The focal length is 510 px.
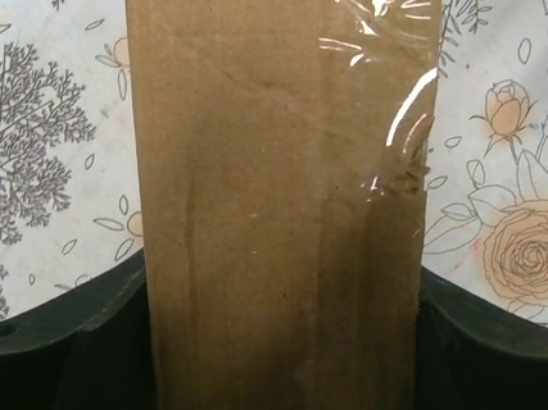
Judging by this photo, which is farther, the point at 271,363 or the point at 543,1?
the point at 543,1

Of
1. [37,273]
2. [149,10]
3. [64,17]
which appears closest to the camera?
[149,10]

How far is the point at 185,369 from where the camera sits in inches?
3.65

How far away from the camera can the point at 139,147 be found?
0.277 feet

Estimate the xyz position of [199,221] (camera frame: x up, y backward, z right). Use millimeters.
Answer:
(-3, -86, -13)

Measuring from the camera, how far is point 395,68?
8.0 centimetres

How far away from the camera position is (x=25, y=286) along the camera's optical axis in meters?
0.19

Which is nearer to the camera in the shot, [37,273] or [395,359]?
[395,359]

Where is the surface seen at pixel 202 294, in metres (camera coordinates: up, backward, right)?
(-0.015, -0.089, -0.013)

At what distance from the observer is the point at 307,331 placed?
8.9 cm

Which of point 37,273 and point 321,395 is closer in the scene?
point 321,395

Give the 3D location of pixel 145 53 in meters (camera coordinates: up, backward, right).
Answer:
(0.025, -0.081, -0.021)

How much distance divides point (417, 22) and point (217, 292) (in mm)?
56

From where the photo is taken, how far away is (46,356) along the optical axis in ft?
0.20

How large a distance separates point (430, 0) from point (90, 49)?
128mm

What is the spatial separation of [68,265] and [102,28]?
0.09m

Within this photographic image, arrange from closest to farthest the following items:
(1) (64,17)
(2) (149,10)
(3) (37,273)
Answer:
(2) (149,10), (1) (64,17), (3) (37,273)

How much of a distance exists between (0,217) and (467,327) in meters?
0.17

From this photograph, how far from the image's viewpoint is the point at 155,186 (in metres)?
0.09

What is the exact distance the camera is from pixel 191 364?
3.63 inches

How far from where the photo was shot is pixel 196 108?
0.268ft

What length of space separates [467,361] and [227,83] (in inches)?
2.11
